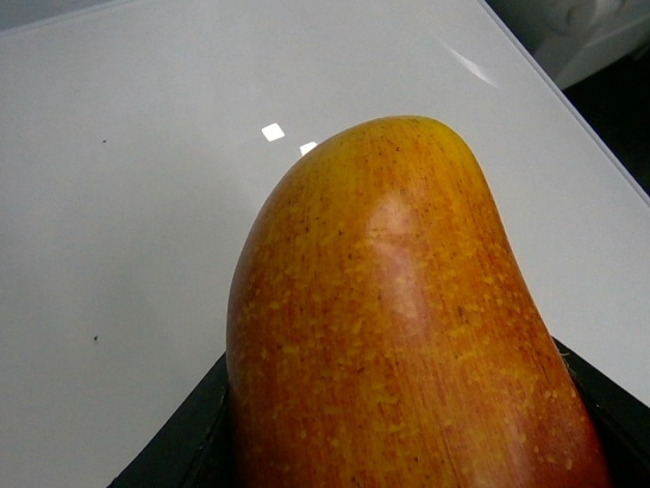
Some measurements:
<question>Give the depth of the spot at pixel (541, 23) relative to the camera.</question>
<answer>25.5cm</answer>
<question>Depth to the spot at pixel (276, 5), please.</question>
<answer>23.2cm</answer>
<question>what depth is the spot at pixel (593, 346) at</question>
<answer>18.2cm</answer>
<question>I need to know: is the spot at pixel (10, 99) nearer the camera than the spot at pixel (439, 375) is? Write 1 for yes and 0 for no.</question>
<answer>0</answer>
